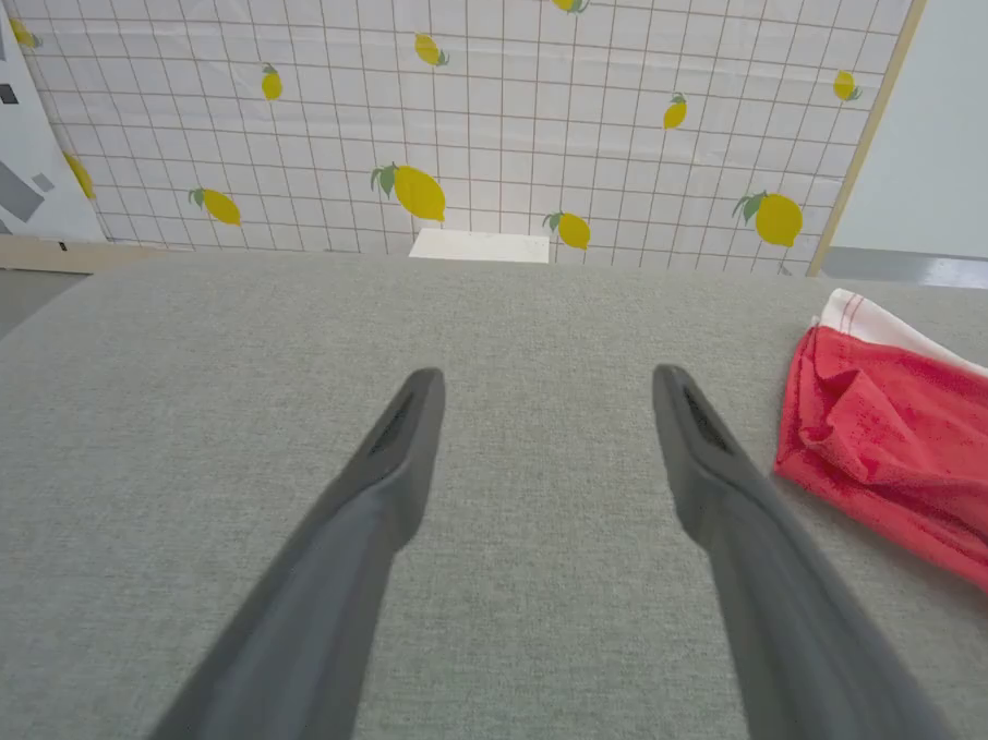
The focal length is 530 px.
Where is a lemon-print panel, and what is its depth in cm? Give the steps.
Location: (489, 104)
Edge pixels: (51, 124), (871, 124)
Size in pixels = 871 - 51 = 820 px
Actual size: about 124.0 cm
Depth = focal length * actual size / size in pixels = 530 * 124.0 / 820 = 80.1 cm
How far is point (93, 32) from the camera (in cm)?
71.5
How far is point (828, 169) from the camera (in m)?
0.804
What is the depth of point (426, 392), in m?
0.098
